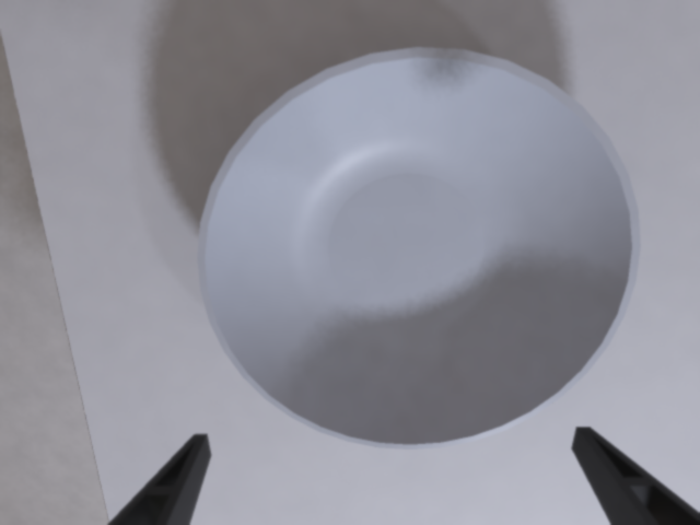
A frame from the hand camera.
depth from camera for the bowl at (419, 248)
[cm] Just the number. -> 20.9
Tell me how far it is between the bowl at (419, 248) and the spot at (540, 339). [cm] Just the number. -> 6.8
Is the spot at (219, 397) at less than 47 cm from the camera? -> yes
